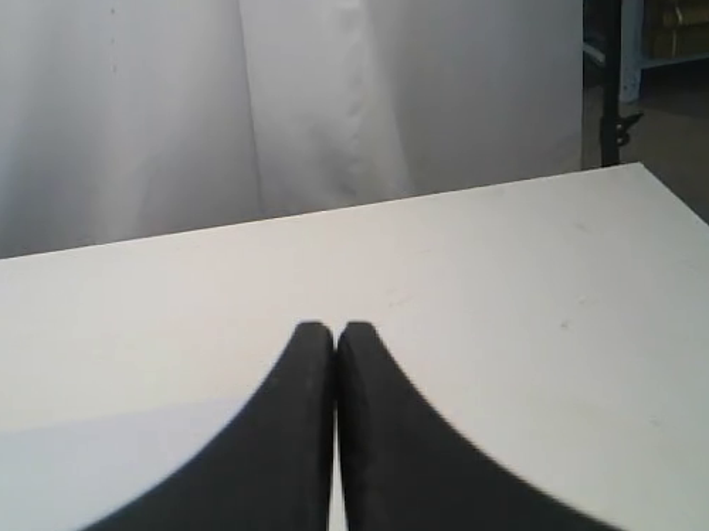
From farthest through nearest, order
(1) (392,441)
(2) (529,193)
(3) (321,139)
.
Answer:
(3) (321,139)
(2) (529,193)
(1) (392,441)

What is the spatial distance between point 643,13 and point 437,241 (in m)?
2.52

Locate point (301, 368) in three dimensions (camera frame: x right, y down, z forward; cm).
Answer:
(-0.7, 1.4, 9.9)

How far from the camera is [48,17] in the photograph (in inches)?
28.51

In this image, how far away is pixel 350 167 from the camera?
2.708 feet

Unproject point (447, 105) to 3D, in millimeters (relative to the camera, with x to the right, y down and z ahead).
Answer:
(114, -196, 851)

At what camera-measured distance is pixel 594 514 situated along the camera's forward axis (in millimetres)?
374

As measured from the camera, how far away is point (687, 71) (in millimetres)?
3053

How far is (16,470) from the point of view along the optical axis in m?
0.44

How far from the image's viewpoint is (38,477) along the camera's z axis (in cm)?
43.6

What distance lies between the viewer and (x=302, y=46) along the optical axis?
75.3cm

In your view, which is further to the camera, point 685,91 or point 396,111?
point 685,91

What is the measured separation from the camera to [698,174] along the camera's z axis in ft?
7.43

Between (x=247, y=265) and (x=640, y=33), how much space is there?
256.8 cm

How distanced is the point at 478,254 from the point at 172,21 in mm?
416

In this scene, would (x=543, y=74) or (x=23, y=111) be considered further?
(x=543, y=74)

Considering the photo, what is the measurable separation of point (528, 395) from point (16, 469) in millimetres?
324

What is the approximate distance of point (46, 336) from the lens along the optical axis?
56.8 centimetres

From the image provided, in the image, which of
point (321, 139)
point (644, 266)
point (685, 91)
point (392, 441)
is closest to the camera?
point (392, 441)

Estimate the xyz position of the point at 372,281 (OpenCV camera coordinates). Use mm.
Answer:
(15, 13, 584)

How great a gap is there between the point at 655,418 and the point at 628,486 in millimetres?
56

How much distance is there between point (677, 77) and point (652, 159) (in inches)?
33.57

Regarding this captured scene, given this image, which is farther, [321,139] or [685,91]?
[685,91]
